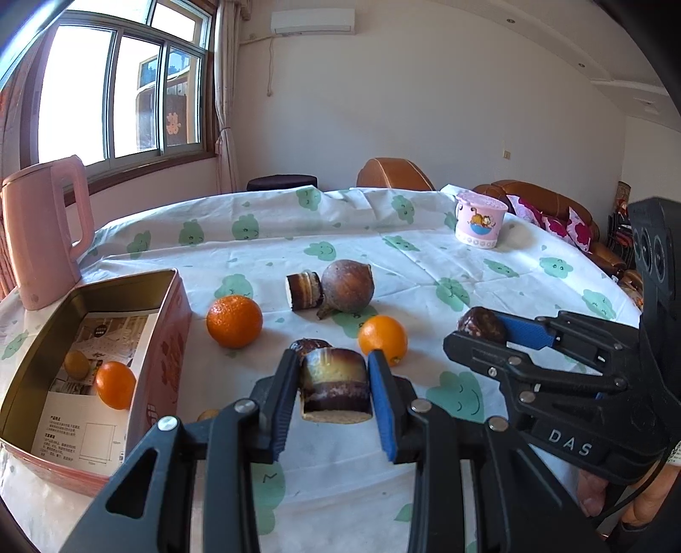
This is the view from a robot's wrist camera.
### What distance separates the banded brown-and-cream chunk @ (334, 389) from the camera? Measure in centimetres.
10.0 centimetres

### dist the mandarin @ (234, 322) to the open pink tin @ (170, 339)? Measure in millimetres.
53 millimetres

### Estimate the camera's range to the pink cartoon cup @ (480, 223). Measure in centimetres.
39.1 centimetres

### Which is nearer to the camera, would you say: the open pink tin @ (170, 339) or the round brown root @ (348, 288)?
The open pink tin

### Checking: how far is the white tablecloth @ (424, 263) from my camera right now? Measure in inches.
13.3 inches

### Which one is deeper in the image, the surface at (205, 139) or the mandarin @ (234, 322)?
The surface at (205, 139)

